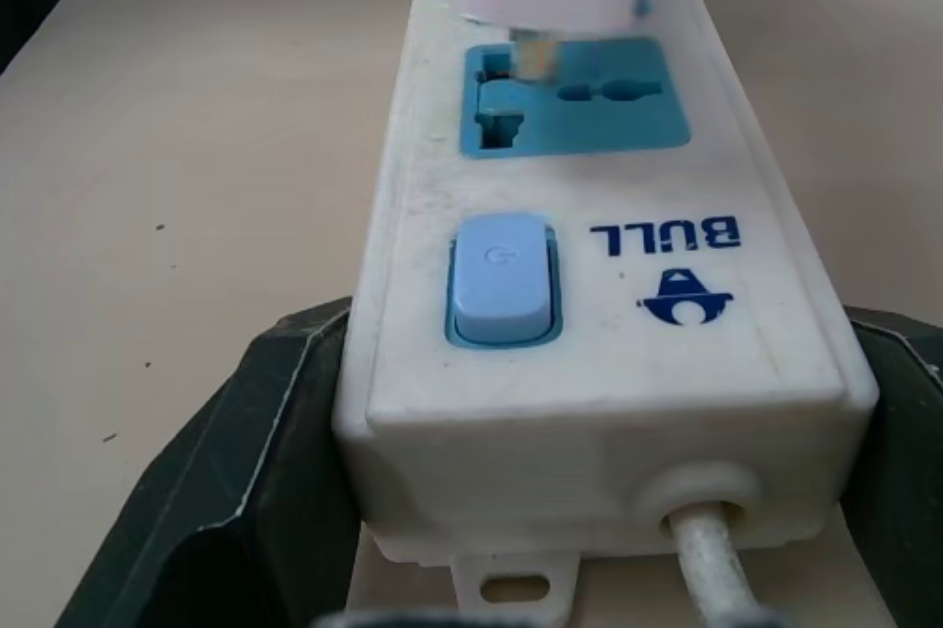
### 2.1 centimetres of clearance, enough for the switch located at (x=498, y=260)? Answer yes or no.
yes

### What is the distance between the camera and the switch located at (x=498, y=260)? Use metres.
0.08

